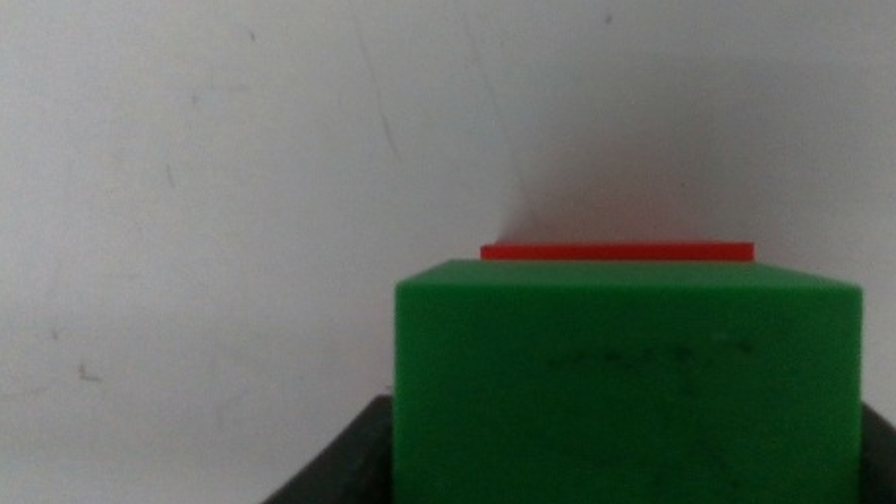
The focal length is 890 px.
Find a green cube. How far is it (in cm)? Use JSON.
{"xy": [629, 392], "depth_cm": 9.9}
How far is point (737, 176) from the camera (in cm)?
20.9
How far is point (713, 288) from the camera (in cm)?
10.0
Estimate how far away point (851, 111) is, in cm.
20.9
